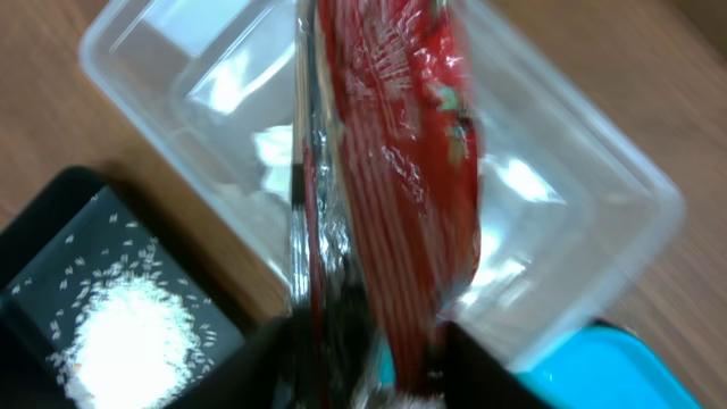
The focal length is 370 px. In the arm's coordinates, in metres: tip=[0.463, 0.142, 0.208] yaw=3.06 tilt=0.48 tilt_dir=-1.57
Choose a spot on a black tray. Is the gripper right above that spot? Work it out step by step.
Black tray: at (63, 273)
Going straight down, the gripper lands at: (375, 251)
Gap right in the image: about -0.278 m
Gap up in the image: about -0.025 m
Image right, in the arm's axes = (cos(yaw), sin(yaw)) = (cos(3.06), sin(3.06)) = (-0.997, 0.082)
Image up, in the arm's axes = (-sin(yaw), cos(yaw)) = (-0.082, -0.997)
Move = gap right * image right + gap up * image up = -0.278 * (-0.997, 0.082) + (-0.025) * (-0.082, -0.997) = (0.279, 0.002) m
Goal = tip + move = (0.463, 0.142) + (0.279, 0.002) = (0.742, 0.144) m
Length of the move = sqrt(0.279^2 + 0.002^2) = 0.279 m
Lined up (within 0.02 m)? 0.279 >= 0.02, so no
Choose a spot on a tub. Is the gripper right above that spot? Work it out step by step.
Tub: at (591, 216)
Going straight down, the gripper lands at: (375, 251)
Gap right in the image: about 0.165 m
Gap up in the image: about 0.031 m
Image right, in the arm's axes = (cos(yaw), sin(yaw)) = (cos(3.06), sin(3.06)) = (-0.997, 0.082)
Image up, in the arm's axes = (-sin(yaw), cos(yaw)) = (-0.082, -0.997)
Move = gap right * image right + gap up * image up = 0.165 * (-0.997, 0.082) + 0.031 * (-0.082, -0.997) = (-0.167, -0.017) m
Goal = tip + move = (0.463, 0.142) + (-0.167, -0.017) = (0.296, 0.125) m
Length of the move = sqrt((-0.167)^2 + (-0.017)^2) = 0.168 m
Lined up (within 0.02 m)? 0.168 >= 0.02, so no
